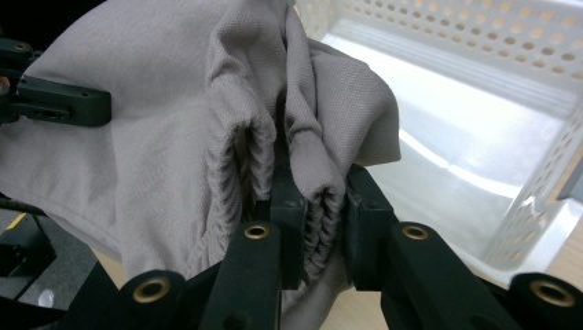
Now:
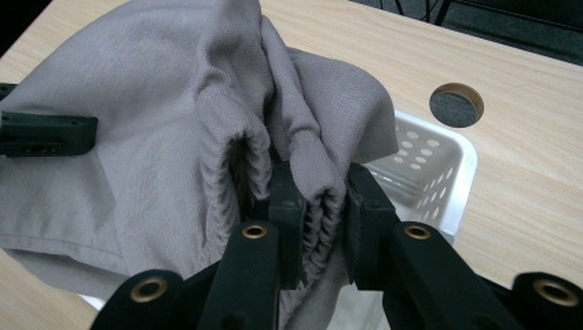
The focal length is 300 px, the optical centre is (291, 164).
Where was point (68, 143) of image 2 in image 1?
moved
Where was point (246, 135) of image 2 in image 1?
moved
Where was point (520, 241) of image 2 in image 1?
out of view
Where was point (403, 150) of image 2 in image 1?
[570, 52]
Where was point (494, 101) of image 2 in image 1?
out of view
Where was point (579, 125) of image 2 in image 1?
out of view
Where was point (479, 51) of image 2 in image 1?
out of view
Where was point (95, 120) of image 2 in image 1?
moved
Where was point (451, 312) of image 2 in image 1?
on the gripper
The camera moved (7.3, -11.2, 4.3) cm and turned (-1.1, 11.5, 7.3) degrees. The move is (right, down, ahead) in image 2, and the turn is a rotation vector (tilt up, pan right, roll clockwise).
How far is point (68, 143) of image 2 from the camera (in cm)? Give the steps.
In image 1: it moved, so can't triangulate
Estimated depth ~ 16.4 cm
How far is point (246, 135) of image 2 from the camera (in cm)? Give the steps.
In image 1: it moved, so can't triangulate
Estimated depth ~ 8.7 cm
